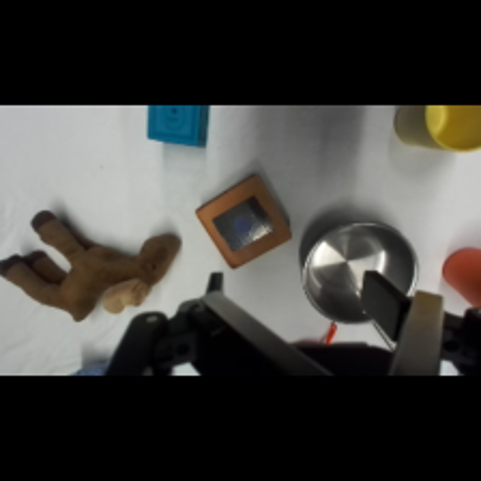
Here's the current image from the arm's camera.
Operator: Which is nearer the right edge of the frame, the blue cube near (170, 123) or the brown wooden block near (271, 228)?
a. the brown wooden block b. the blue cube
Robot: a. the brown wooden block
Operator: After an up-down flip of the picture, where would the brown wooden block near (271, 228) sit relative to the blue cube near (170, 123): right or left?
a. right b. left
Robot: a. right
Operator: Does hugging the right side of the frame give less or more clearance from the metal bowl near (333, 275) than hugging the left side?
a. more b. less
Robot: b. less
